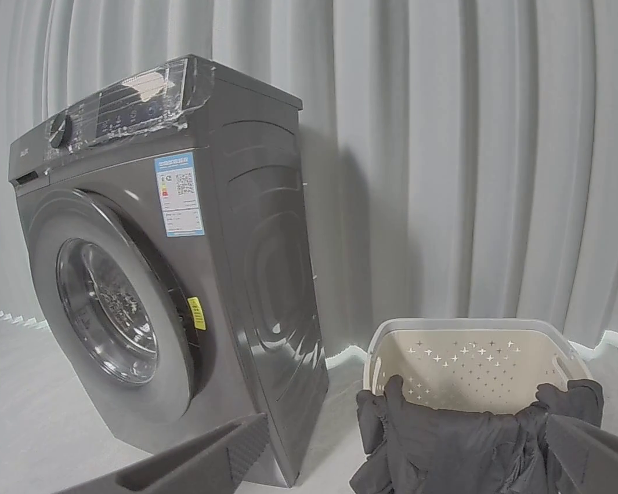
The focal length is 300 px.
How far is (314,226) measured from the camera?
0.926 m

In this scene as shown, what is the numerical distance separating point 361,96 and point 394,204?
331 millimetres

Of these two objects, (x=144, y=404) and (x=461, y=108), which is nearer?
(x=144, y=404)

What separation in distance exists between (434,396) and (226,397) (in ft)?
1.554

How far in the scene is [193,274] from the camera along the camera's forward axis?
1.496 feet

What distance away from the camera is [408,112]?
0.838 meters

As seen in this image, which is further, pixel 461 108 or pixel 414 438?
pixel 461 108

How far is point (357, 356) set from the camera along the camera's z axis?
1070mm

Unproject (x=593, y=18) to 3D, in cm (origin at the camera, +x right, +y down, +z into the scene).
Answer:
(79.9, -75.7, 52.5)

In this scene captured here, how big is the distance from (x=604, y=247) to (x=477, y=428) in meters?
0.845

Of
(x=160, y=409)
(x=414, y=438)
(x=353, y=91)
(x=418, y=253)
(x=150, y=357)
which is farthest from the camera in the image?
(x=418, y=253)

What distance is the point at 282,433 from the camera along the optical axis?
58.0 cm

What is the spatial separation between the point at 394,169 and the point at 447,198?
179 millimetres

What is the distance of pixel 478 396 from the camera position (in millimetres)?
596

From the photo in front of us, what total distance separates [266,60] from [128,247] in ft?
2.464

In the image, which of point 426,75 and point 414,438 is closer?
point 414,438

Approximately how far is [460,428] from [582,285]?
0.846 m

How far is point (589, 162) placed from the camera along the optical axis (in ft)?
2.116

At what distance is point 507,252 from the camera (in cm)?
77.5

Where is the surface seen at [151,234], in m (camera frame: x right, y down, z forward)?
(-0.243, -0.021, 0.461)

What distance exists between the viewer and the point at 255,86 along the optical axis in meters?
0.530

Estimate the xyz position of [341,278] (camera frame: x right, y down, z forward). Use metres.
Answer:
(0.107, 0.106, 1.017)

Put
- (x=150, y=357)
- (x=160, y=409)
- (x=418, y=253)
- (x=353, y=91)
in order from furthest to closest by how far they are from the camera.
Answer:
(x=418, y=253)
(x=353, y=91)
(x=150, y=357)
(x=160, y=409)
